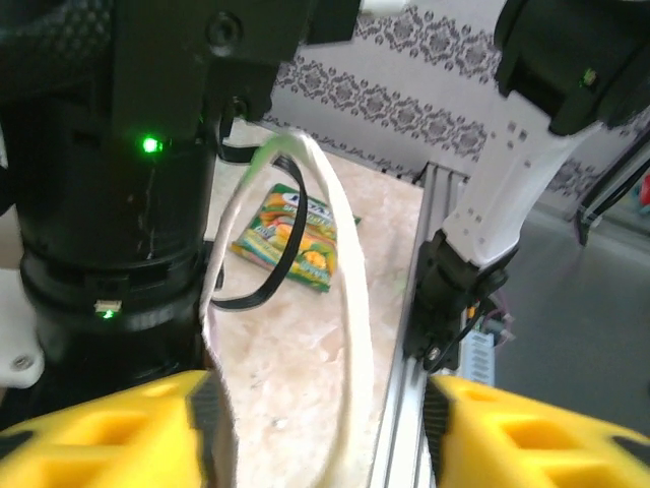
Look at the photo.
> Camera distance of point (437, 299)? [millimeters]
501 millimeters
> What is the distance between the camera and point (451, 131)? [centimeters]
70.2 centimeters
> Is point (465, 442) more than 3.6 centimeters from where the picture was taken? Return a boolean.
True
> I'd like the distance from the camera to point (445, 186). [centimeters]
71.8 centimeters
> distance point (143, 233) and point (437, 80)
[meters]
0.647 meters
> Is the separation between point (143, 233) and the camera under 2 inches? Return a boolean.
False
